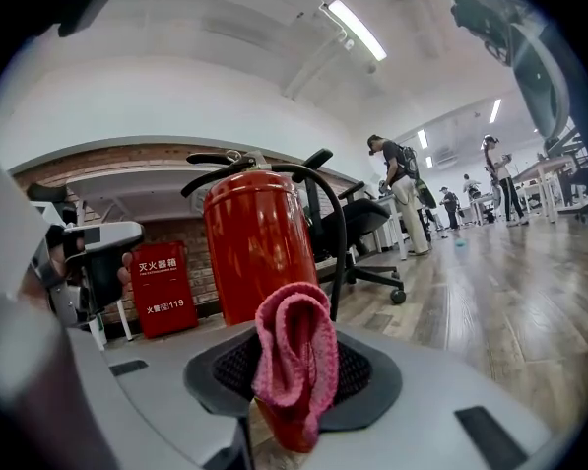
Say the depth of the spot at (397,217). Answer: 1.456 m
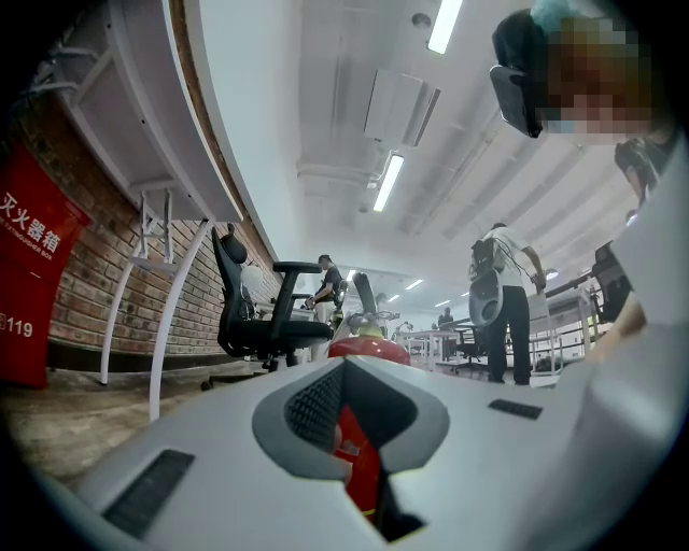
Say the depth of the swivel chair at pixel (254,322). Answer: 0.655 m
